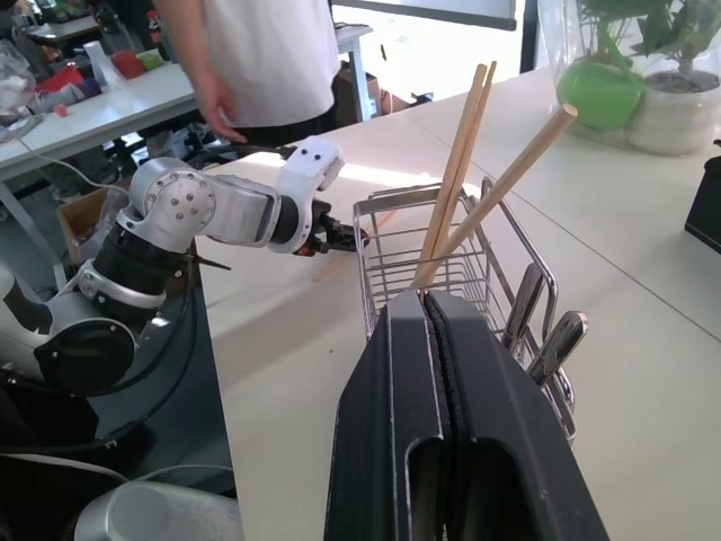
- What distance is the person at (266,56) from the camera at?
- approximately 0.901 meters
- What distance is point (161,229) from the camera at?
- approximately 0.330 meters
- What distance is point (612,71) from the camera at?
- approximately 0.554 meters
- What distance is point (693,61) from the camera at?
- approximately 0.527 meters
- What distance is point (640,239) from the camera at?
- approximately 0.472 meters
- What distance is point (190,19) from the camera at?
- approximately 0.811 meters
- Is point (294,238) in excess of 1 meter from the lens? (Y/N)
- N
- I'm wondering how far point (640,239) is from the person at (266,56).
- approximately 0.764 meters
